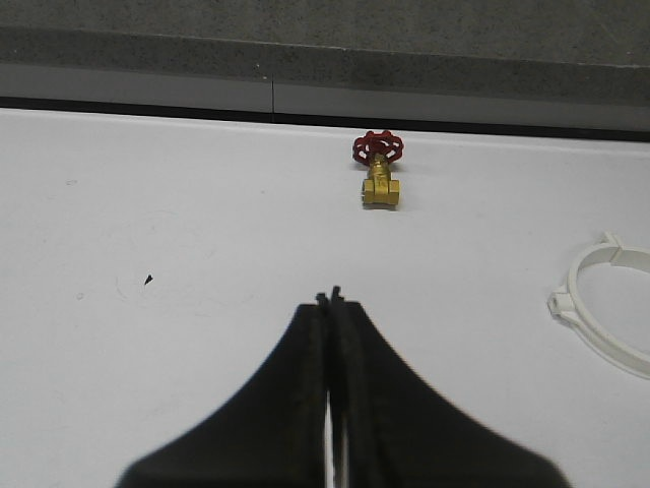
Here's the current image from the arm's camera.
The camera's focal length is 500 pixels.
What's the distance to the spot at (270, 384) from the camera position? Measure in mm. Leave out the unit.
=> 83
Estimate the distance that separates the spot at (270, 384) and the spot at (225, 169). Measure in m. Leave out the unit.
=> 0.445
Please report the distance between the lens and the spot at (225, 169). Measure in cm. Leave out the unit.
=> 51.1
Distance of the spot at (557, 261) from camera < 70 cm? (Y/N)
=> Y
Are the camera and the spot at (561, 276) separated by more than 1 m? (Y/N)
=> N
